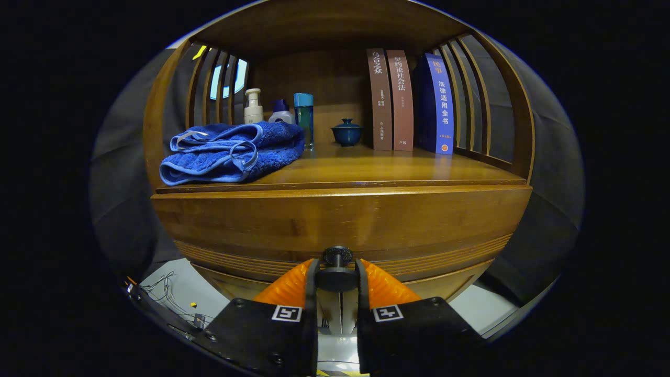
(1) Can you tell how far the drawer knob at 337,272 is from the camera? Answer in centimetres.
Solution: 10.7
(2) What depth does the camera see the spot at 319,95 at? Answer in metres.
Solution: 0.418
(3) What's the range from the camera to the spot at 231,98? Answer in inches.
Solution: 12.0
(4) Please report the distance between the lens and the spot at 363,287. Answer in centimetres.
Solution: 9.0
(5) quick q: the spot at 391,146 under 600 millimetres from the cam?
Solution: yes
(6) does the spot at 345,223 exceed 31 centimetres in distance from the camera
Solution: no
